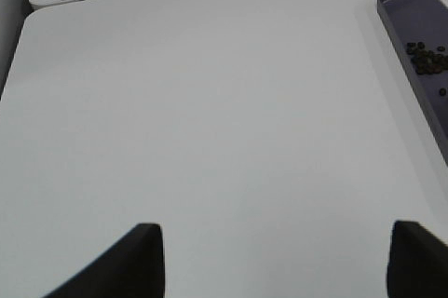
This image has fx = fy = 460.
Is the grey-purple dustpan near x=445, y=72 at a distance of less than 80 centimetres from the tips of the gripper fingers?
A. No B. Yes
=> B.
